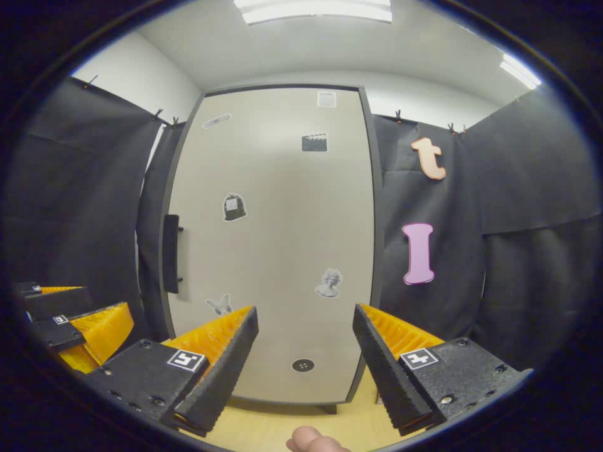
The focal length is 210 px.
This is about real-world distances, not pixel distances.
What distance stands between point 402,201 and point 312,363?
0.659 m

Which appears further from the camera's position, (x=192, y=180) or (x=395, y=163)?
(x=395, y=163)

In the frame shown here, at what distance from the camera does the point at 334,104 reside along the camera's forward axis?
307mm

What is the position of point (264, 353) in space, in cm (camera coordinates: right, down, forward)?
(-6.2, 23.8, 26.8)

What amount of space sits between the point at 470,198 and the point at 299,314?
34.72 inches

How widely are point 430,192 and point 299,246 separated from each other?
2.209 feet

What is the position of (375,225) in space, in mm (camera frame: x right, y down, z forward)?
(106, -1, 278)

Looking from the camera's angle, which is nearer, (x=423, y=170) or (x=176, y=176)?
(x=176, y=176)

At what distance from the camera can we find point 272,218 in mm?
291

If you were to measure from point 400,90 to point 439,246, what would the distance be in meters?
1.244

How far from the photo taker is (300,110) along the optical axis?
0.310 meters

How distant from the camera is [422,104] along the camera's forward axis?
0.963 metres

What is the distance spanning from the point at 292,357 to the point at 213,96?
60.0cm

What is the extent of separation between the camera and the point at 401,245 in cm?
69.7

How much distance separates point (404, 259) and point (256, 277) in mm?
620

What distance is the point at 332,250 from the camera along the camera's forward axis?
28.1cm

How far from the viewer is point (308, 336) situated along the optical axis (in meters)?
0.269

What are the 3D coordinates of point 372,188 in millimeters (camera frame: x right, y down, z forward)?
(106, -65, 285)

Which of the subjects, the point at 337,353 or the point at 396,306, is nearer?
the point at 337,353

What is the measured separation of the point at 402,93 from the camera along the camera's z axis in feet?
3.267

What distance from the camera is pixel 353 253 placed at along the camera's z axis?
10.95 inches
